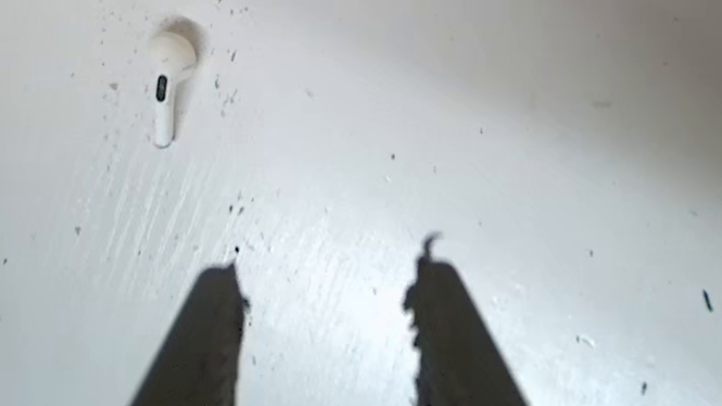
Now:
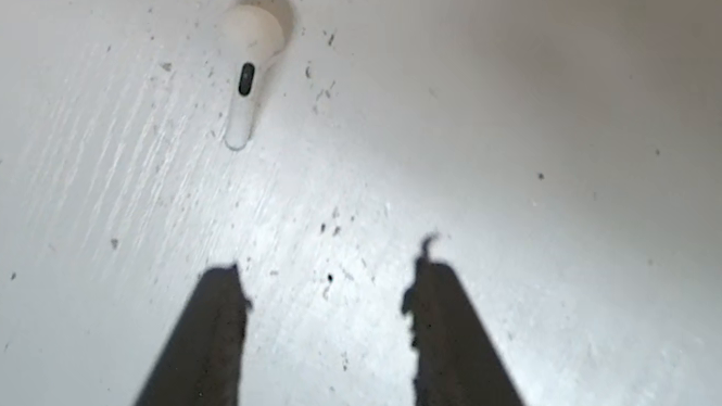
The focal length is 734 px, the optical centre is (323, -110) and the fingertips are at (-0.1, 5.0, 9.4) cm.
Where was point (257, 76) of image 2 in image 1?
[171, 87]
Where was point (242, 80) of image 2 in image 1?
[158, 90]
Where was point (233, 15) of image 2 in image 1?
[157, 41]
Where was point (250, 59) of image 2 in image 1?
[163, 72]
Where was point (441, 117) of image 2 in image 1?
[316, 113]
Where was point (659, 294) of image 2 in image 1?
[488, 250]
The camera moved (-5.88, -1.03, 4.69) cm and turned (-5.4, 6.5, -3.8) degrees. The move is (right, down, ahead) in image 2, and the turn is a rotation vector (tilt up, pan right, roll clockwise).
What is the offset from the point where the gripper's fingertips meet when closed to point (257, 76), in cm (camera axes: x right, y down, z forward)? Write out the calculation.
In image 1: (171, 87)
Lens distortion: small
With the camera's turn undone = (171, 87) rotated by (5.4, -6.5, 3.8) degrees = (75, 6)
Shift in x = 75 - 257 = -182 px
Pixels from centre = 75 - 323 = -248 px
Depth = (focal length * move right - pixels from centre * move ahead) / shift = (734 * (-5.88) - (-248) * 4.69) / (-182) = (-4315.92 - (-1163.12)) / (-182) = -3152.8 / (-182) = 17.3 cm
Right of the camera ~ -1.6 cm
Down from the camera ~ 4.2 cm
From the fingertips = (right, down, depth) - fingertips = (-1.6, 4.2, 17.3) - (-0.1, 5.0, 9.4) = (-1.5, -0.8, 7.9) cm
Between the fingers? no
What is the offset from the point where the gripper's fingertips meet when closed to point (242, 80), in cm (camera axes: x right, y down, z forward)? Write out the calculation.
In image 1: (158, 90)
Lens distortion: small
With the camera's turn undone = (158, 90) rotated by (5.4, -6.5, 3.8) degrees = (61, 8)
Shift in x = 61 - 242 = -181 px
Pixels from centre = 61 - 323 = -262 px
Depth = (focal length * move right - pixels from centre * move ahead) / shift = (734 * (-5.88) - (-262) * 4.69) / (-181) = (-4315.92 - (-1228.78)) / (-181) = -3087.14 / (-181) = 17.1 cm
Right of the camera ~ -1.9 cm
Down from the camera ~ 4.2 cm
From the fingertips = (right, down, depth) - fingertips = (-1.9, 4.2, 17.1) - (-0.1, 5.0, 9.4) = (-1.8, -0.8, 7.7) cm
Between the fingers? no
